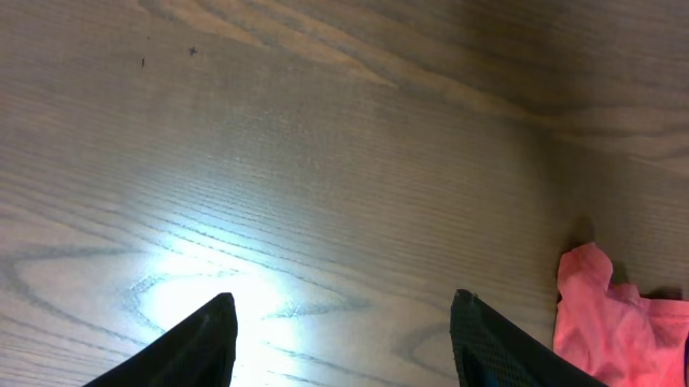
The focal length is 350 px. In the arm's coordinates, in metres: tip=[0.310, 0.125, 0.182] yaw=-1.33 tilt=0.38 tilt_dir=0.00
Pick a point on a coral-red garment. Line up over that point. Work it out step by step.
Coral-red garment: pixel (620, 329)
Spot straight below the gripper: (320, 220)
Error right in the image ≈ 0.245 m
Error up in the image ≈ -0.090 m
Image right, in the arm's axes = (cos(yaw), sin(yaw)) = (cos(-1.33), sin(-1.33)) = (0.238, -0.971)
Image up, in the arm's axes = (-sin(yaw), cos(yaw)) = (0.971, 0.238)
Move = error right × image right + error up × image up = 0.245 × (0.238, -0.971) + (-0.090) × (0.971, 0.238) = (-0.029, -0.259) m
Target = tip + move = (0.310, 0.125) + (-0.029, -0.259) = (0.281, -0.134) m
Length of the move = √((-0.029)² + (-0.259)²) = 0.261 m
Already lined up (within 0.02 m)? 0.261 ≥ 0.02, so no
